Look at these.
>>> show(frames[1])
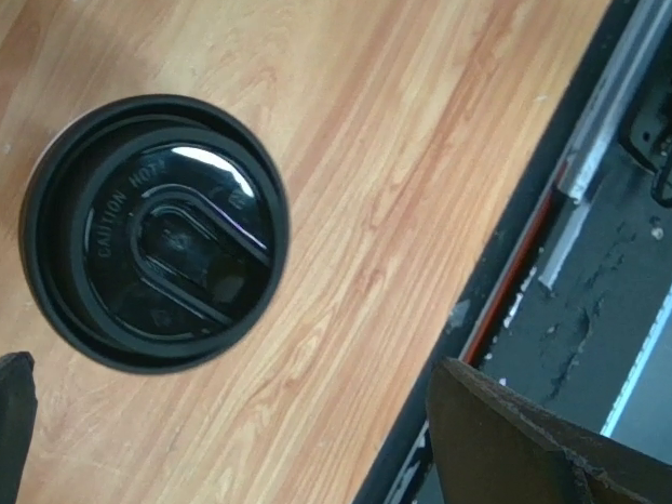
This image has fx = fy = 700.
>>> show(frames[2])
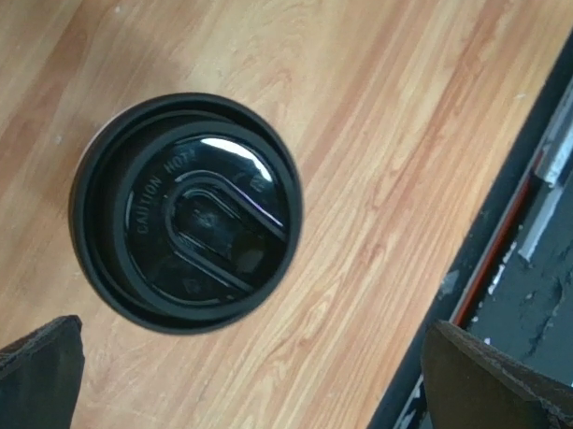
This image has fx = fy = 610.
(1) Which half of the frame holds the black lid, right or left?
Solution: Left
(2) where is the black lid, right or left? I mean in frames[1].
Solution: Left
